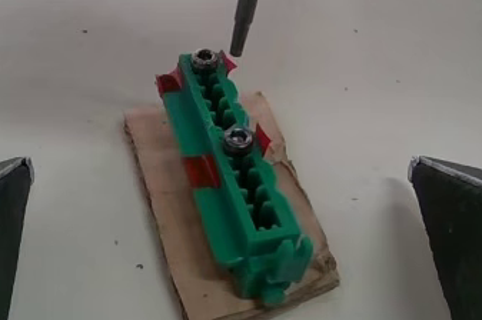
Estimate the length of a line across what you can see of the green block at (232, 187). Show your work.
Physical size ≈ 4.5 cm
Edges: (180, 79), (284, 294)
Size in the image = √((284 - 180)² + (294 - 79)²) = 239 px
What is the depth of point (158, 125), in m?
0.117
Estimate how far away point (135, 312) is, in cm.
9.2
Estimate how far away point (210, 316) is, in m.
0.089
